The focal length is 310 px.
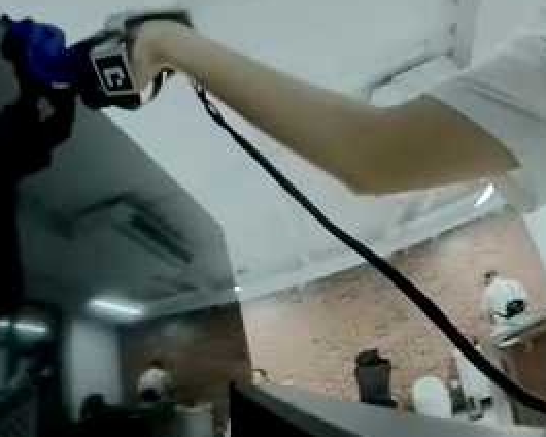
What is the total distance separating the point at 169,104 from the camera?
6.151 feet

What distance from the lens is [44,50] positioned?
291mm

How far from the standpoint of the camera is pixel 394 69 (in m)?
2.26

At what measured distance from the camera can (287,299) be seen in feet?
16.56

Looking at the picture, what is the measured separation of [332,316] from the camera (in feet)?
15.69

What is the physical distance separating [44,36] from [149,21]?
161 millimetres

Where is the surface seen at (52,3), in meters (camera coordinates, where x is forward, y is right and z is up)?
(1.037, -0.916, 1.054)

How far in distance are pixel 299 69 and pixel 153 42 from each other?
75.94 inches

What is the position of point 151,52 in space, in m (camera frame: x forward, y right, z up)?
(0.276, -0.109, 0.169)

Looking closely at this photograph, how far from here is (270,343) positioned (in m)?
4.79

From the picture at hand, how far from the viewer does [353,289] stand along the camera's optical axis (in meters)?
4.88

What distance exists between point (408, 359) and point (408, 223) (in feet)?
6.25

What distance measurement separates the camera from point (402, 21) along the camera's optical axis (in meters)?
1.93

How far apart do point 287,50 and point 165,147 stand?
3.503 feet

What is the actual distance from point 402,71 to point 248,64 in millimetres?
2396

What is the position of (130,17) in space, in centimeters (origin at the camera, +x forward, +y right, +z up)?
(28.4, -13.6, 22.5)

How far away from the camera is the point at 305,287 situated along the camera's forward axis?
5064mm

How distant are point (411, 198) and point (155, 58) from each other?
171.74 inches
